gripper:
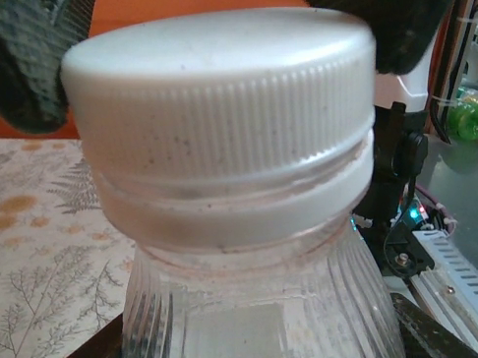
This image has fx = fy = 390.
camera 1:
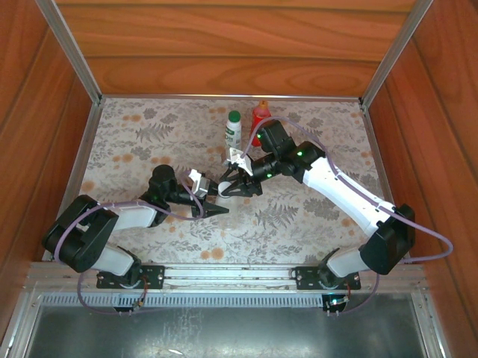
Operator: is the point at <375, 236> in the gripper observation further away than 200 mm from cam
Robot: Yes
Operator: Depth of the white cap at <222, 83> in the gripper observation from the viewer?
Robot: Approximately 52 mm
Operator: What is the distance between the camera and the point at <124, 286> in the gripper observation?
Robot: Approximately 358 mm
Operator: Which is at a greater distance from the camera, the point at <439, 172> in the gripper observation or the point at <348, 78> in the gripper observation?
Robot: The point at <439, 172> in the gripper observation
